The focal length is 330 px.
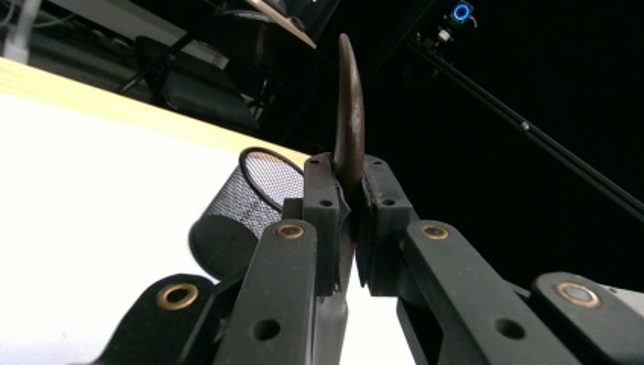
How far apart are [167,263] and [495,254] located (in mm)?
1104

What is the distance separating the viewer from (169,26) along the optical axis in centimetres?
149.0

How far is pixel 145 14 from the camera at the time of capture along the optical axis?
1416 millimetres

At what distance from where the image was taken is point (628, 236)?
2.899ft

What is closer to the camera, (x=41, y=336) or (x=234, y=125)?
(x=41, y=336)

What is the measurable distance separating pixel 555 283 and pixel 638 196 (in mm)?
1158

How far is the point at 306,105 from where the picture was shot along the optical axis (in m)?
1.536

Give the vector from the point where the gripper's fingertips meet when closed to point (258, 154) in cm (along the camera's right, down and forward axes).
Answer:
(-6.8, -2.8, 19.3)

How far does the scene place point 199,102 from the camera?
1026 mm

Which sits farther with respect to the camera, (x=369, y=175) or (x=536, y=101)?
(x=536, y=101)

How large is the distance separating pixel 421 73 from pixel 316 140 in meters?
0.545

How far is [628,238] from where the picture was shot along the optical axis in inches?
34.76

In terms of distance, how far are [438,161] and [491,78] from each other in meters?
0.355

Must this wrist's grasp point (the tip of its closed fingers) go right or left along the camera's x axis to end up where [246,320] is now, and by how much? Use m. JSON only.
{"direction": "left", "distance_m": 0.022}

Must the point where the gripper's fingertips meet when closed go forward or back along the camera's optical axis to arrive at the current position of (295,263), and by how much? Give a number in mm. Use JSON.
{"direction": "back", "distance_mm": 47}

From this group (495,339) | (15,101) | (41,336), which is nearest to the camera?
(495,339)

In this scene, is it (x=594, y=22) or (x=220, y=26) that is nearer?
(x=220, y=26)

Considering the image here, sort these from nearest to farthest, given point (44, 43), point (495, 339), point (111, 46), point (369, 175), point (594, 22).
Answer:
point (495, 339), point (369, 175), point (594, 22), point (44, 43), point (111, 46)

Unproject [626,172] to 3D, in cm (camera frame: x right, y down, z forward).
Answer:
(84.3, -2.8, 90.5)

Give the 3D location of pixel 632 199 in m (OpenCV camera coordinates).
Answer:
(0.831, 0.046, 0.875)

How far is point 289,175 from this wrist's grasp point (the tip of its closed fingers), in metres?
0.221

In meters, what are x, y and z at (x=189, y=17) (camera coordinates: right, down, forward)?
(-0.666, -0.828, 1.643)

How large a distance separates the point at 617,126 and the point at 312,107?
1.100 m

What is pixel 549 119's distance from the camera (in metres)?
1.055

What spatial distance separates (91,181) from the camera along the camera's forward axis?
11.12 inches

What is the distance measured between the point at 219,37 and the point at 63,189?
771 mm

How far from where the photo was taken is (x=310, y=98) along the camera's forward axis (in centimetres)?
151.7
